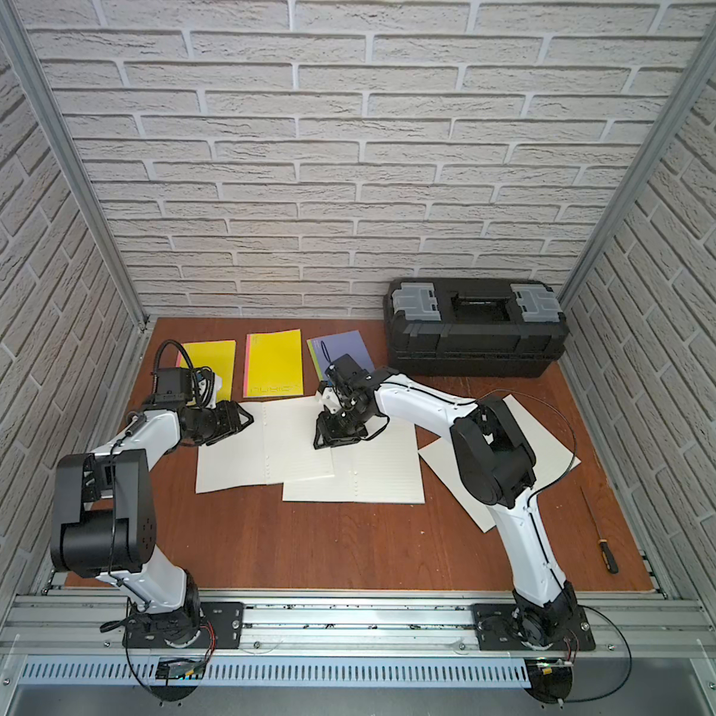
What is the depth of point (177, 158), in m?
0.918
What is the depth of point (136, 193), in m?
0.983
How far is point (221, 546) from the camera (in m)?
0.847
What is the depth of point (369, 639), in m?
0.750
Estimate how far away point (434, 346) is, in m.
1.004
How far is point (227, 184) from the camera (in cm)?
96.6
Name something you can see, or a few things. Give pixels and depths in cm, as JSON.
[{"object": "white ventilation grille strip", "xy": [123, 672], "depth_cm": 71.3}, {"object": "black screwdriver", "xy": [607, 554], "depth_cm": 83.1}, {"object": "aluminium base rail", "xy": [277, 626], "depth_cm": 77.2}, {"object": "black plastic toolbox", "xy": [435, 327], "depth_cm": 98.7}]
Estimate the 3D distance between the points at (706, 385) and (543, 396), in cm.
34.8
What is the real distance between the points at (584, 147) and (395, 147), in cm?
39.2
